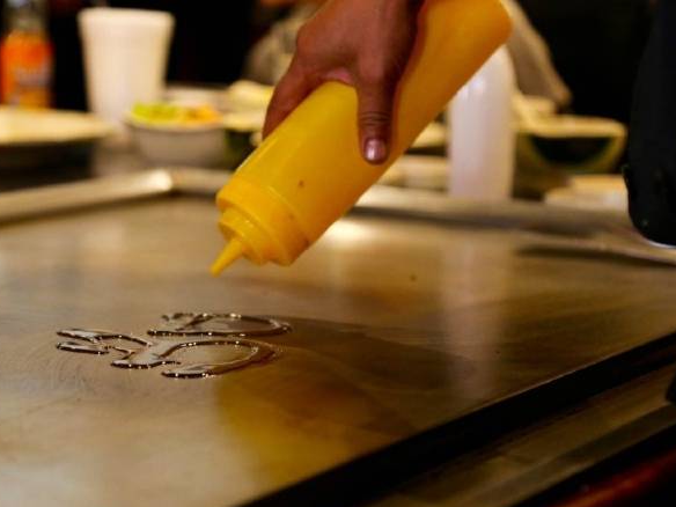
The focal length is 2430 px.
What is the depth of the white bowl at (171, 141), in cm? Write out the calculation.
Edges: (130, 140), (226, 144)
Actual size ≈ 8.9 cm
Size in pixels = √((226 − 130)² + (144 − 140)²) = 96 px
Distance from the camera = focal length × actual size / size in pixels = 2430 × 8.9 / 96 = 225.3 cm
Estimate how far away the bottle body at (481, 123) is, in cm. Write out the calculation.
Edges: (501, 47), (501, 201)
Actual size ≈ 13.5 cm
Size in pixels = 201 − 47 = 154 px
Distance from the camera = focal length × actual size / size in pixels = 2430 × 13.5 / 154 = 213.0 cm
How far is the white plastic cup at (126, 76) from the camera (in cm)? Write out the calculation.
Edges: (121, 8), (121, 129)
Actual size ≈ 12.8 cm
Size in pixels = 129 − 8 = 121 px
Distance from the camera = focal length × actual size / size in pixels = 2430 × 12.8 / 121 = 257.1 cm
